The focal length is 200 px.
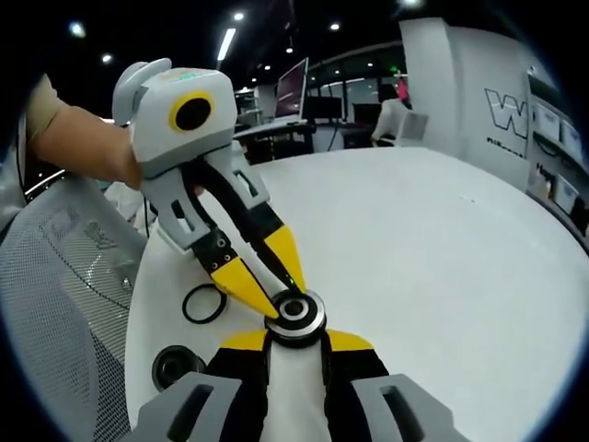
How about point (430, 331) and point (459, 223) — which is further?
point (459, 223)

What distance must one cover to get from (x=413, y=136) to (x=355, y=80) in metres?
2.297

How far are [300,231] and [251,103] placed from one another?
4.225 metres

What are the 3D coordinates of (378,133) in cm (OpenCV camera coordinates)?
(75.4, -92.2, 152.2)

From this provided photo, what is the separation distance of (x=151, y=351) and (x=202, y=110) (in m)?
0.183

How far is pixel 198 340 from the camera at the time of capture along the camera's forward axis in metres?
0.122

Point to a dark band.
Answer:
[294, 341]

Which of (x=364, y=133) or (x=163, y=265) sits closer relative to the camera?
(x=163, y=265)

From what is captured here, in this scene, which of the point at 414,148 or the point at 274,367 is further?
the point at 414,148

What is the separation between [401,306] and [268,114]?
4.432 m

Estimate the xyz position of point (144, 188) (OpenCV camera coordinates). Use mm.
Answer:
(-101, -30, 98)

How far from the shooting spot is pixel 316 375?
100 mm

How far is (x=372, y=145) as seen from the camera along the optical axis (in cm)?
175.5

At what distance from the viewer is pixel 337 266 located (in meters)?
0.181

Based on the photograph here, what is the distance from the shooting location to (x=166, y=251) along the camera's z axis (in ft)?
0.724

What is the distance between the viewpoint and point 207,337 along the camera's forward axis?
0.409 ft

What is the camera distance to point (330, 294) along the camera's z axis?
15.6 cm

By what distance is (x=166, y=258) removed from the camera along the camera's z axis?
0.684 feet
